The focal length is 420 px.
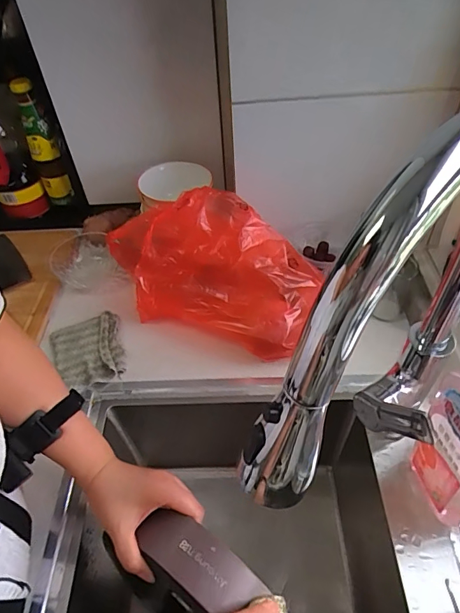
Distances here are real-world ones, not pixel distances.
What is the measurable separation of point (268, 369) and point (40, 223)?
1.949 feet

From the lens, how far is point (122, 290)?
763 mm

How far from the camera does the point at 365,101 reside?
0.588 metres

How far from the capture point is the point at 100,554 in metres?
0.541

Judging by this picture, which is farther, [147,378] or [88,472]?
[147,378]

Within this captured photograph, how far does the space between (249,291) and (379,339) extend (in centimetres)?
22.2

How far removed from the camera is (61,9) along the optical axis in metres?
0.578

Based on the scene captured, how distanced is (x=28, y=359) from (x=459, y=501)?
1.525ft

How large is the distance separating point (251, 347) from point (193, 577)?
0.297 m

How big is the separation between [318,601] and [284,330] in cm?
38.7

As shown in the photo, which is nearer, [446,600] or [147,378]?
[446,600]

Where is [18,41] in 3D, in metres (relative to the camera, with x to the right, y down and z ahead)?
(-0.355, -0.444, 0.701)

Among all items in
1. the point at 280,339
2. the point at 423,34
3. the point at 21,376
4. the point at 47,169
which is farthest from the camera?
the point at 47,169

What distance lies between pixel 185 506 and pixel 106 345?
309 mm

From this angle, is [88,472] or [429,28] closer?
[88,472]

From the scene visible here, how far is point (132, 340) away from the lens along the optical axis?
67.4 cm

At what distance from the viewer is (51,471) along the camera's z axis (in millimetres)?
564

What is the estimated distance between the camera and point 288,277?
24.21 inches

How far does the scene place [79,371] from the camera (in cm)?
63.2

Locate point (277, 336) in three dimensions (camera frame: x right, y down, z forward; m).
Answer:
(0.066, 0.042, 0.592)

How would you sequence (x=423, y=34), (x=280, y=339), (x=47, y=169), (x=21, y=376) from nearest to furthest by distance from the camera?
(x=21, y=376), (x=280, y=339), (x=423, y=34), (x=47, y=169)

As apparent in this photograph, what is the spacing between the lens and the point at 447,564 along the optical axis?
46.6cm

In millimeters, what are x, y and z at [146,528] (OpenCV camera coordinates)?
(-83, 222, 425)
